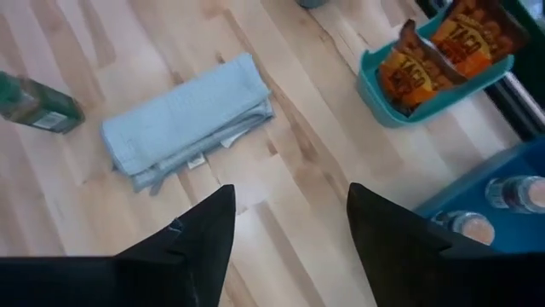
Q1. What is the fingertip distance to the small teal tray at pixel (390, 118)? No need to be exact.
A1. approx. 24 centimeters

Q2. Is the tool tip closer to the brown packet at pixel (417, 72) or the blue tray at pixel (519, 227)?
A2. the brown packet

